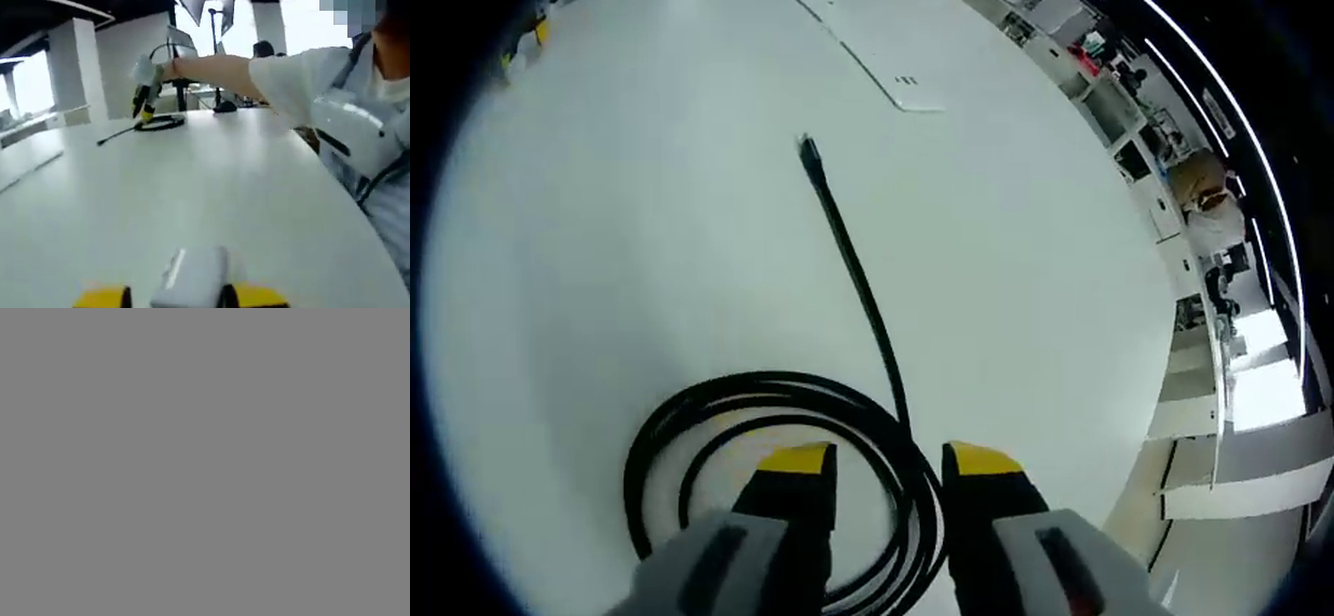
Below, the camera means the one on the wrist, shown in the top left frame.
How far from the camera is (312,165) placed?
0.323m

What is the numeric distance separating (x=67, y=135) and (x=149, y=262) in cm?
81.7

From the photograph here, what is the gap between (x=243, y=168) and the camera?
33.2 centimetres

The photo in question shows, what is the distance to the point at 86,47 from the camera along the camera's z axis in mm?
3893

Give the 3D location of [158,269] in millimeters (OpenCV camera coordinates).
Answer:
(-35, 88, 156)

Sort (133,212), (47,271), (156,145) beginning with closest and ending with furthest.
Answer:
(47,271) < (133,212) < (156,145)

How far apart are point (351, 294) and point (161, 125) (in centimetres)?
59.1

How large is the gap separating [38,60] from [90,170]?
6.239 m

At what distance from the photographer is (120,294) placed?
0.276 feet

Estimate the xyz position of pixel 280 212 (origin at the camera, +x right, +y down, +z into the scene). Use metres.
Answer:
(0.078, 0.057, 0.219)

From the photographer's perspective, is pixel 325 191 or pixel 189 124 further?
pixel 189 124

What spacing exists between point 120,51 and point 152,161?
5.318 meters

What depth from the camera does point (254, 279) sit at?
0.142 meters

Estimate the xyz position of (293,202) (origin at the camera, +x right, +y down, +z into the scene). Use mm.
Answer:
(99, 50, 234)

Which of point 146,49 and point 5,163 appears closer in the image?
point 5,163

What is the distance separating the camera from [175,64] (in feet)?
1.974

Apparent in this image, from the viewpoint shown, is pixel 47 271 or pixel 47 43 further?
pixel 47 43

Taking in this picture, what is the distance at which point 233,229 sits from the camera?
7.83 inches

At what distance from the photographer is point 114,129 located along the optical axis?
0.729 metres

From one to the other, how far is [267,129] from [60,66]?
4765mm

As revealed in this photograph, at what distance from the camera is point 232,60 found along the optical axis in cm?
50.8

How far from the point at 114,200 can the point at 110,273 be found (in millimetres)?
127

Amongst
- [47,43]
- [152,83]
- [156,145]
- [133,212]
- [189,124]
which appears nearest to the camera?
[133,212]
